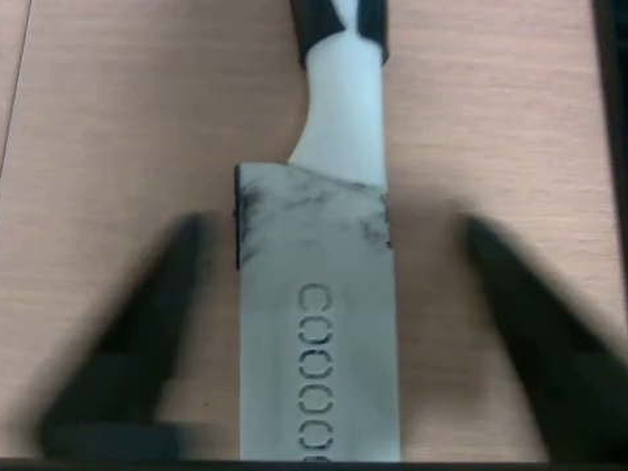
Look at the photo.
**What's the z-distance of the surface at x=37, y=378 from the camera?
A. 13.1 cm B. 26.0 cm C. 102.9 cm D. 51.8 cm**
A.

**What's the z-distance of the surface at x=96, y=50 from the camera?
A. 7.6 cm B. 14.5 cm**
B.

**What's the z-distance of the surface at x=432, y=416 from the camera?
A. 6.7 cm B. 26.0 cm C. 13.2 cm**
C.

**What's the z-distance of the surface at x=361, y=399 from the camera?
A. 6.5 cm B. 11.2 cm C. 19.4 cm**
B.

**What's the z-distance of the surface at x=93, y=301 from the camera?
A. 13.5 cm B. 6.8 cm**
A.

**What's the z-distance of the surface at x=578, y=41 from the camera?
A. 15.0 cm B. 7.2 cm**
A.

